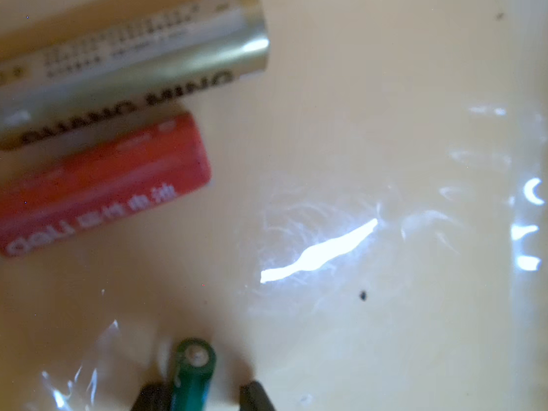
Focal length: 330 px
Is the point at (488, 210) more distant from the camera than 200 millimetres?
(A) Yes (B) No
B
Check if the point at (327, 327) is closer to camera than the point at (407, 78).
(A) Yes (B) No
B
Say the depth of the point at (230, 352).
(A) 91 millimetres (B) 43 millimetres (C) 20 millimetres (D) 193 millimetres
A
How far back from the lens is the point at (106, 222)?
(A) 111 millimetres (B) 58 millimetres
B
